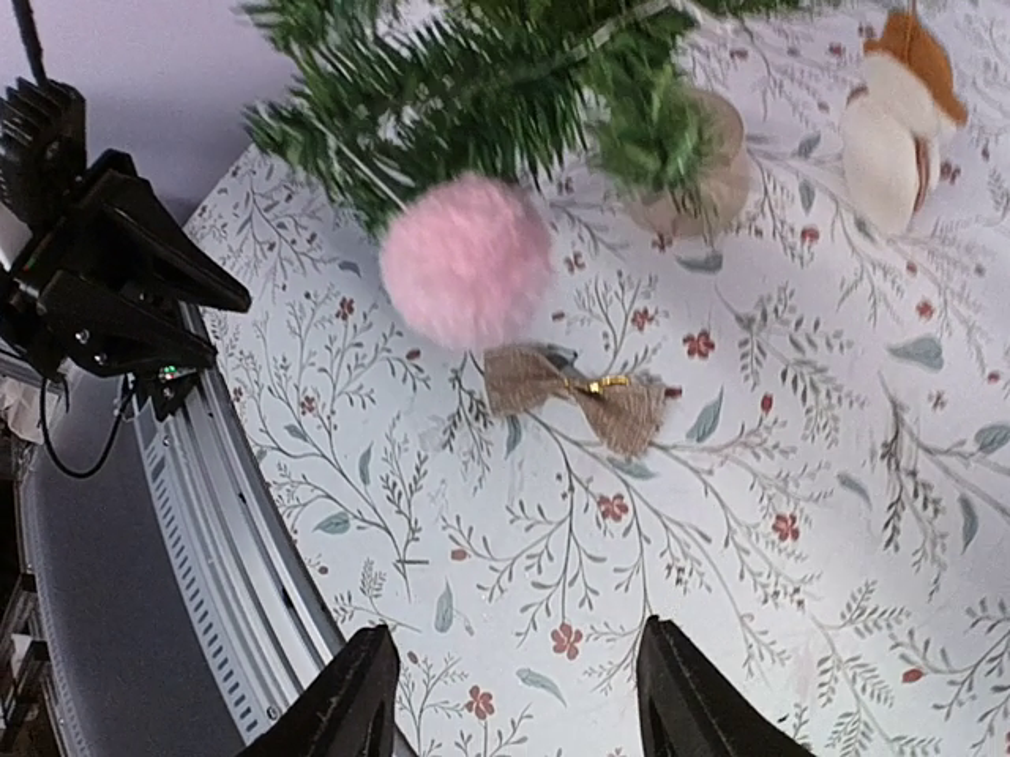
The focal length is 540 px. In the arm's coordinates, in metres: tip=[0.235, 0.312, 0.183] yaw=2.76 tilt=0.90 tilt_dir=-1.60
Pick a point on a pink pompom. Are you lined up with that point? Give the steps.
Pink pompom: pixel (467, 251)
Going straight down, the gripper lands at: (660, 600)
Gap right in the picture ~ -0.016 m
Gap up in the picture ~ 0.100 m
Picture right, in the arm's axes = (cos(yaw), sin(yaw)) = (cos(2.76), sin(2.76)) = (-0.928, 0.372)
Picture up, in the arm's axes = (-sin(yaw), cos(yaw)) = (-0.372, -0.928)
Move = gap right * picture right + gap up * picture up = -0.016 * (-0.928, 0.372) + 0.100 * (-0.372, -0.928) = (-0.022, -0.099) m
Goal = tip + move = (0.235, 0.312) + (-0.022, -0.099) = (0.213, 0.213) m
Distance to move = sqrt((-0.022)**2 + (-0.099)**2) = 0.101 m
Lined up (within 0.02 m)? 0.101 >= 0.02, so no
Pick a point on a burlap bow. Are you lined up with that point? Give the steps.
Burlap bow: pixel (622, 409)
Going straight down, the gripper lands at: (660, 600)
Gap right in the picture ~ -0.011 m
Gap up in the picture ~ 0.100 m
Picture right, in the arm's axes = (cos(yaw), sin(yaw)) = (cos(2.76), sin(2.76)) = (-0.928, 0.372)
Picture up, in the arm's axes = (-sin(yaw), cos(yaw)) = (-0.372, -0.928)
Move = gap right * picture right + gap up * picture up = -0.011 * (-0.928, 0.372) + 0.100 * (-0.372, -0.928) = (-0.027, -0.097) m
Goal = tip + move = (0.235, 0.312) + (-0.027, -0.097) = (0.208, 0.215) m
Distance to move = sqrt((-0.027)**2 + (-0.097)**2) = 0.101 m
Lined up (within 0.02 m)? 0.101 >= 0.02, so no
